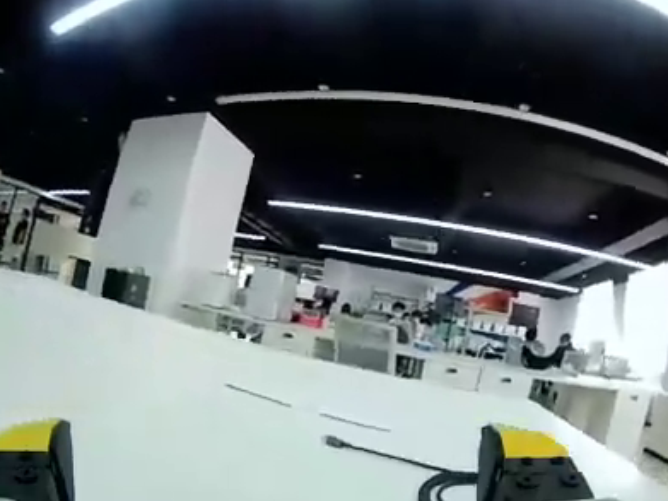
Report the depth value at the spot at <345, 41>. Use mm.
2445 mm from the camera.
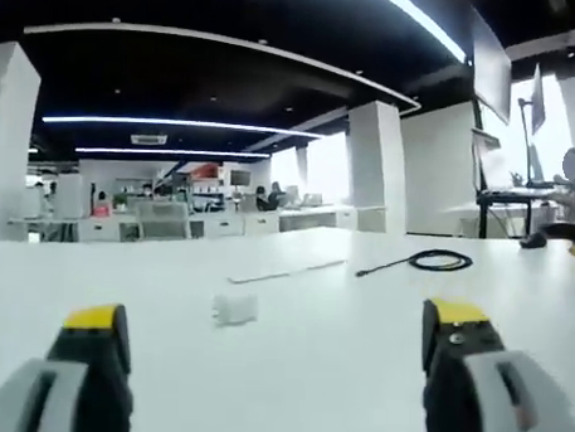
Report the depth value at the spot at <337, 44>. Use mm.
2867 mm from the camera.
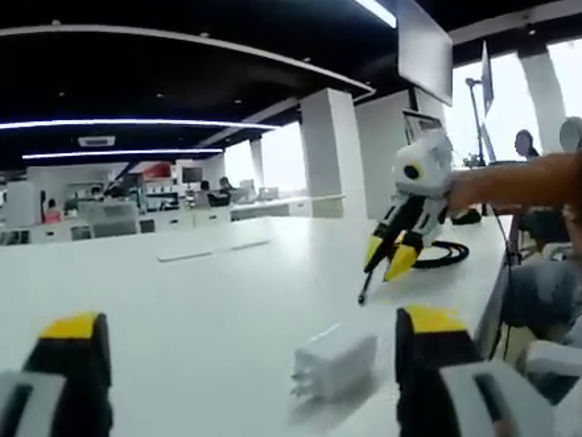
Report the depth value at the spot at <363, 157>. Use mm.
5900 mm from the camera.
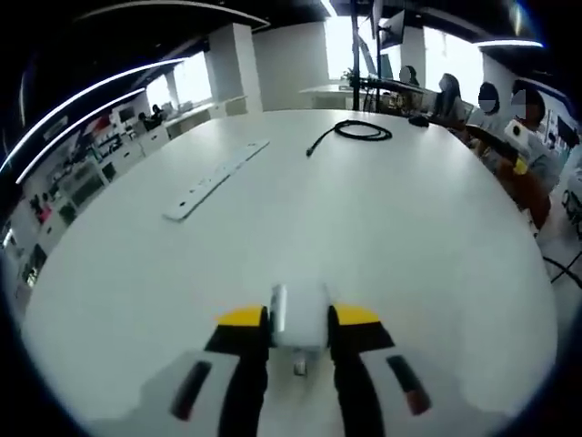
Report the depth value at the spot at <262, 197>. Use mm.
258 mm from the camera.
